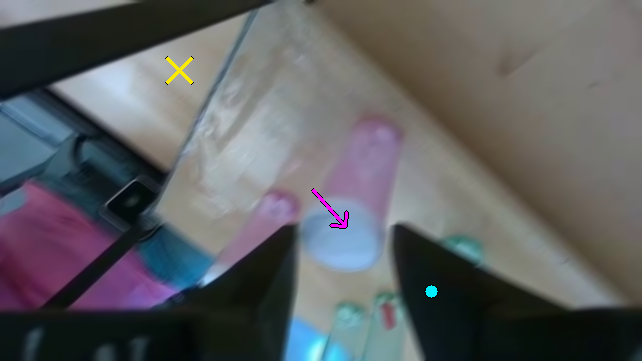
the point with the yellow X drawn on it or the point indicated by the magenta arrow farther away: The point with the yellow X drawn on it.
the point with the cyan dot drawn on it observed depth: 3 inches.
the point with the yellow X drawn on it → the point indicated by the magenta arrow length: 7 inches.
